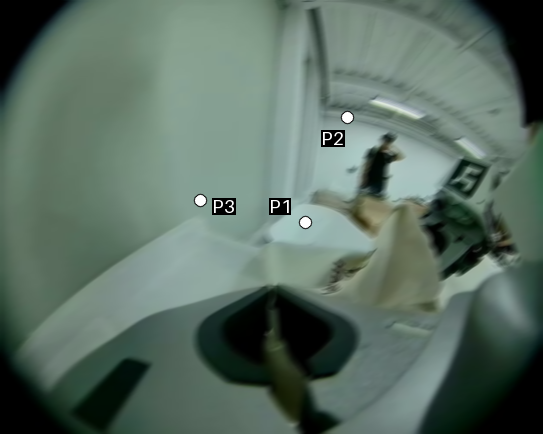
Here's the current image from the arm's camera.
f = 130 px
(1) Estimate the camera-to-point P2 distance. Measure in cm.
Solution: 293.7 cm.
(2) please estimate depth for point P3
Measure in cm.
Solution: 46.0 cm.
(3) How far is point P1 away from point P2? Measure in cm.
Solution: 370.4 cm.
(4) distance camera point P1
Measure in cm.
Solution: 151.3 cm.
